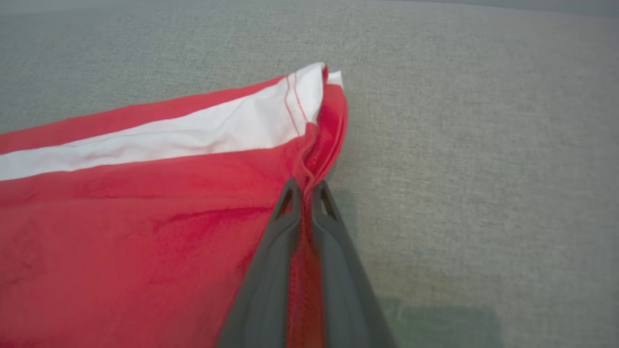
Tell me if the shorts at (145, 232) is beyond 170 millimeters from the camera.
no
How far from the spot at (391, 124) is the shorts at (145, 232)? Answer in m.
0.150 meters
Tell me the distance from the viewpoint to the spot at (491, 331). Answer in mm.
106 millimeters
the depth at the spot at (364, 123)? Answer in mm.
146 millimeters
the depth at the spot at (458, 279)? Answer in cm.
11.4 centimeters
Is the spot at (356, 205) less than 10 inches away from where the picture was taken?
yes
